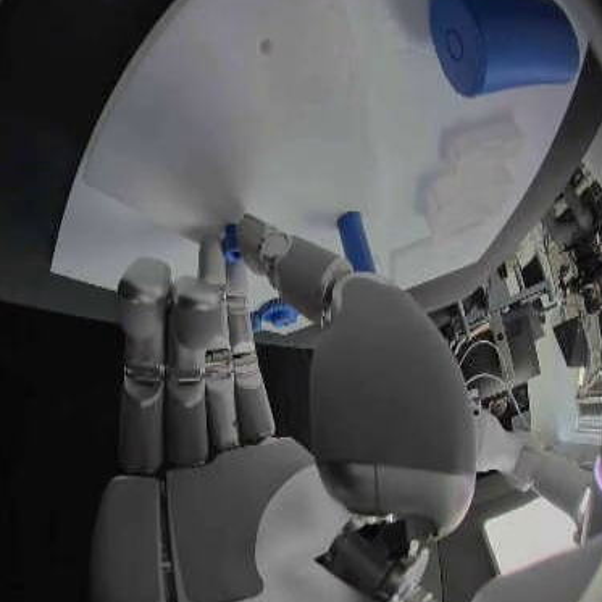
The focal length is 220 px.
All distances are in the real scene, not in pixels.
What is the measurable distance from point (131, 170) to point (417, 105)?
0.440ft

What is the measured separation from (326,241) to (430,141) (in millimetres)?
89

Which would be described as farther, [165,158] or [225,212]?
[225,212]

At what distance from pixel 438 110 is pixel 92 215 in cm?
20.0

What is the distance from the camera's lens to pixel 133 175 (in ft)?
0.23

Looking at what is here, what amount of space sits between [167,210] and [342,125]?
9.2 cm

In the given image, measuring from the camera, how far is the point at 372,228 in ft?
0.56

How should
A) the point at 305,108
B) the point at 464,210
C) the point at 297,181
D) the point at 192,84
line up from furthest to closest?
the point at 464,210, the point at 297,181, the point at 305,108, the point at 192,84

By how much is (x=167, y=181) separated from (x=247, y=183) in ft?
0.12

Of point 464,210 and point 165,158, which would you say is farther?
point 464,210

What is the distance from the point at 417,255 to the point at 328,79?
0.661 feet

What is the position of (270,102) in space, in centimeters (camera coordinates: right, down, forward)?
(-1.0, -6.0, 6.8)

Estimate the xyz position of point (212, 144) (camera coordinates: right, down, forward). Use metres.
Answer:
(-0.034, -0.051, 0.074)

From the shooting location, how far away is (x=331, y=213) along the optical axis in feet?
0.44

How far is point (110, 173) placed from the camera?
2.48 inches

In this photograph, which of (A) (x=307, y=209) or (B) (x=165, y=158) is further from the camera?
(A) (x=307, y=209)

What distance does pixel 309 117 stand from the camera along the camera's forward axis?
79mm

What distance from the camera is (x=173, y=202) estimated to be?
0.295ft

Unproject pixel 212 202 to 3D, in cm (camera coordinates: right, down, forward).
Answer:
(-4.4, -4.0, 9.9)

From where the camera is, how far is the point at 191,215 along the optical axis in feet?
0.33

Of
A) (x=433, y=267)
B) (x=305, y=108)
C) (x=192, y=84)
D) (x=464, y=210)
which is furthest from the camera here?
(x=433, y=267)

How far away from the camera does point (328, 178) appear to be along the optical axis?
0.363ft

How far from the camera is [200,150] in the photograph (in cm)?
7.4
